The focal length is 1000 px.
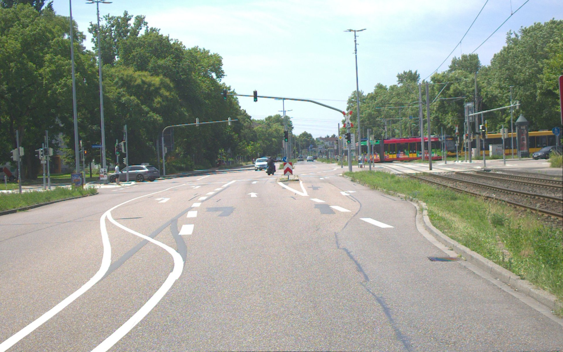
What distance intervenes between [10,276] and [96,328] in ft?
17.3

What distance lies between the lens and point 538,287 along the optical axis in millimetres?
10860

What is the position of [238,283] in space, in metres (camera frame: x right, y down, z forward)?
(-0.51, 1.36, 12.37)

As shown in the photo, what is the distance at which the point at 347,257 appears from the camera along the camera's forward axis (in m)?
15.3

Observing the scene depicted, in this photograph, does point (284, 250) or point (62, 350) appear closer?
point (62, 350)

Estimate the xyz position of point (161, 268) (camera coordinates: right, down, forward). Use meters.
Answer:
(-1.65, 1.34, 14.04)

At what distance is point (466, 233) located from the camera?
17854mm

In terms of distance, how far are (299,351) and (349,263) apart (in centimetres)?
648

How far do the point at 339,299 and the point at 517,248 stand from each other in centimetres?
400

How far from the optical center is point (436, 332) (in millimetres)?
8833

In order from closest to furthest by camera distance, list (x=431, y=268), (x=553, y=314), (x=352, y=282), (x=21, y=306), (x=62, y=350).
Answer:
(x=62, y=350) → (x=553, y=314) → (x=21, y=306) → (x=352, y=282) → (x=431, y=268)

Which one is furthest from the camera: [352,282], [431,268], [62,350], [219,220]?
[219,220]

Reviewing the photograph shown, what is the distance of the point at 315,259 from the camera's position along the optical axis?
1498cm

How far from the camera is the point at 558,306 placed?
983 centimetres

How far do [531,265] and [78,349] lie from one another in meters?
6.28

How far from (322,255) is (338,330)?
6800mm

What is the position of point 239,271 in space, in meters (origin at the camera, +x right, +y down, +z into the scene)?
(-0.55, 1.33, 13.60)

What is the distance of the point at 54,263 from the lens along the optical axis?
51.3 feet

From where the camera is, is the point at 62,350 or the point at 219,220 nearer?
the point at 62,350

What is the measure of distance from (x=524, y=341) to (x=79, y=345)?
3.65 m

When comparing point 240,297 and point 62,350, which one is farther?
point 240,297

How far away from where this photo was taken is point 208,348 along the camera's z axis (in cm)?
814

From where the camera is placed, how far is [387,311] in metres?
10.1
